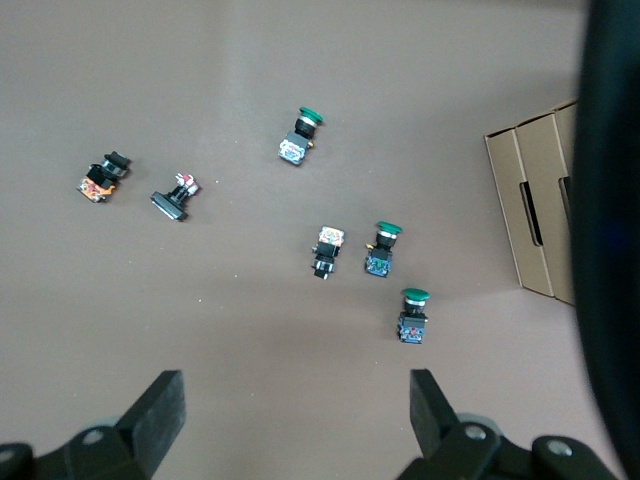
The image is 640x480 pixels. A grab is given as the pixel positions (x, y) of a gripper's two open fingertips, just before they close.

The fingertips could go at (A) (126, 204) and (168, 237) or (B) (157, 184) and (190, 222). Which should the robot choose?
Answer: B

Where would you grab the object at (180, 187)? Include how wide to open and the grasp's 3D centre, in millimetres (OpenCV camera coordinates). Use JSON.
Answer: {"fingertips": [[164, 178], [195, 227]], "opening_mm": 85, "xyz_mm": [-214, -58, 580]}

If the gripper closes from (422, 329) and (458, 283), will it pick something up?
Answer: No

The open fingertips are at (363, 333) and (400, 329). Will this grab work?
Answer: No

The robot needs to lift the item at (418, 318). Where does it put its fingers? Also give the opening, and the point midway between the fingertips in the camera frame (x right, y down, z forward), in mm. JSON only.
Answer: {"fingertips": [[393, 311], [430, 316]], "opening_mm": 58, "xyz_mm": [139, 112, 600]}

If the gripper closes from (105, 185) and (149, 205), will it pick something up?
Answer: No

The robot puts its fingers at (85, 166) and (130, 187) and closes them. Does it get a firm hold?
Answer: Yes

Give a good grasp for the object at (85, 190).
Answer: [[86, 167], [126, 191]]

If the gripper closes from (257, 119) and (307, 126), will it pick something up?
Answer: No

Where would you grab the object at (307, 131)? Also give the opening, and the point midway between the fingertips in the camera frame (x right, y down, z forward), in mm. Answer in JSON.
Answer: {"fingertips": [[285, 128], [319, 149]], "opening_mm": 60, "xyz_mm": [-30, -153, 575]}

